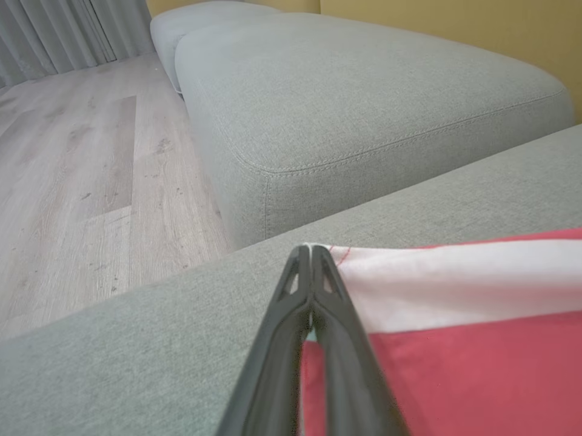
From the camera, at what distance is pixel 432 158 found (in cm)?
36.4

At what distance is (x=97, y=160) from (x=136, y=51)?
7.101ft

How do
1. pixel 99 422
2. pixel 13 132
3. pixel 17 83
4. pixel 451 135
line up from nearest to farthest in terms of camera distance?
pixel 99 422
pixel 451 135
pixel 13 132
pixel 17 83

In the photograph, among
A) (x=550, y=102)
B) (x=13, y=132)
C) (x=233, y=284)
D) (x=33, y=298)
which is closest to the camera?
(x=233, y=284)

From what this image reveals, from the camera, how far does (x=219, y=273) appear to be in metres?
0.182

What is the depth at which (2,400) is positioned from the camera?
0.448 ft

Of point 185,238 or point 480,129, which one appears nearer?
point 480,129

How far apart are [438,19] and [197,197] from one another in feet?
2.579

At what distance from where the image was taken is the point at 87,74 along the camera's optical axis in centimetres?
248.5

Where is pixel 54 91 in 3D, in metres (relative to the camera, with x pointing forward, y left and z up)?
(2.203, 1.693, 0.906)

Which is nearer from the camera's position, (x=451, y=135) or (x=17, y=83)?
(x=451, y=135)

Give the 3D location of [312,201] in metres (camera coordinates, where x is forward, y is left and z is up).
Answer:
(0.338, -0.025, 0.018)

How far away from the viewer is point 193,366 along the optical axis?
0.131 m

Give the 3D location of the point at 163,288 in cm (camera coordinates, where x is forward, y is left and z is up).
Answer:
(18.1, 7.6, -4.3)

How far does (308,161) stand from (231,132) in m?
0.137

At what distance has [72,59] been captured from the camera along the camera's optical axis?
104.82 inches

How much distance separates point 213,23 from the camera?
113.1 cm

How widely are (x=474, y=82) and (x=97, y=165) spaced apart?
1.260m

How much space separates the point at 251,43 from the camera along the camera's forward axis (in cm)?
69.1

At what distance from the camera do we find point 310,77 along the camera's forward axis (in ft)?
1.510

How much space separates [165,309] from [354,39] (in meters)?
0.643

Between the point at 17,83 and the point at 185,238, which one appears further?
the point at 17,83

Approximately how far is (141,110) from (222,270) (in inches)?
66.29
